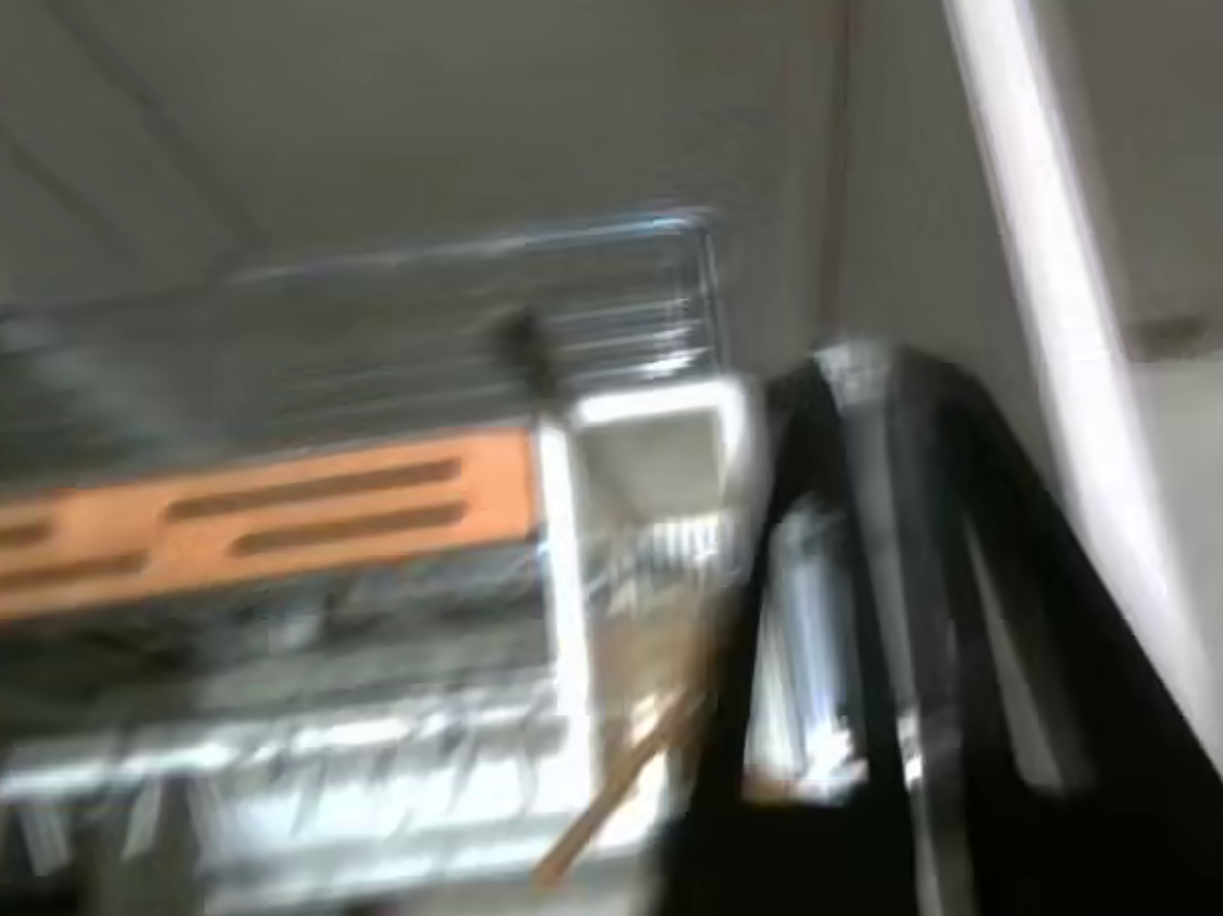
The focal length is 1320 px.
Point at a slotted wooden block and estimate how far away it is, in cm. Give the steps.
Position in the image: (73, 550)
Opposite edges: (55, 491), (74, 610)
Apparent size = sqrt((74 - 55)**2 + (610 - 491)**2) = 121 px
Real size ~ 4.9 cm
Distance from the camera = focal length * real size / apparent size = 1320 * 4.9 / 121 = 53.5 cm
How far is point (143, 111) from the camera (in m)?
0.58
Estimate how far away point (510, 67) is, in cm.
60.3
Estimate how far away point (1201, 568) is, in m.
1.06
